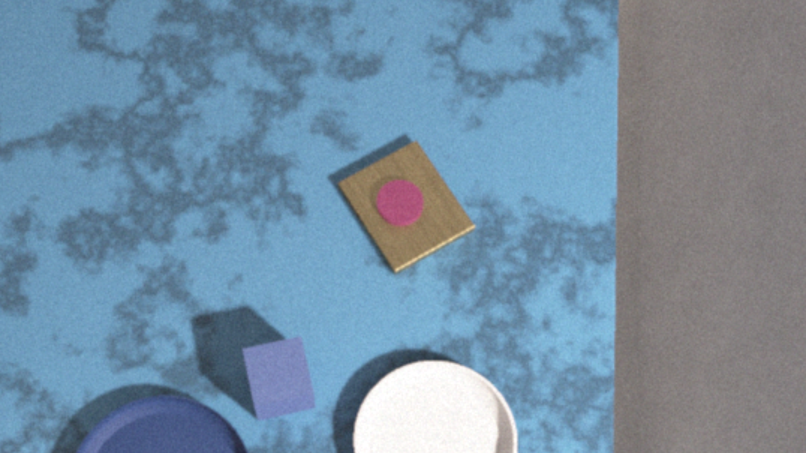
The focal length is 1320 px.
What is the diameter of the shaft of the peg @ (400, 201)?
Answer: about 36 mm
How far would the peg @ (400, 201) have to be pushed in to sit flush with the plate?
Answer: about 6 mm
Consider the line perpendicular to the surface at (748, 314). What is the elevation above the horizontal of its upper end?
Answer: about 0 deg
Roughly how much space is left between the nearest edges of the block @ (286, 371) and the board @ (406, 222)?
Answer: about 91 mm
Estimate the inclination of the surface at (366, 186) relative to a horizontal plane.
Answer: about 0 deg
